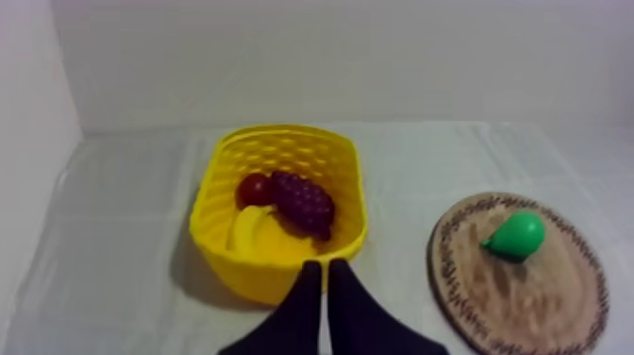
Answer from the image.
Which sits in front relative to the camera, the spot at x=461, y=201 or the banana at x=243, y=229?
The banana at x=243, y=229
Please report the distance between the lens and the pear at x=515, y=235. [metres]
0.462 m
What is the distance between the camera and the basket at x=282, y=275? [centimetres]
35.1 cm
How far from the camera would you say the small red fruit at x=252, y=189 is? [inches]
20.0 in
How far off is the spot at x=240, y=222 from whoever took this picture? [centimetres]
47.5 cm
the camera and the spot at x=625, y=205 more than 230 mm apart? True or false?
True
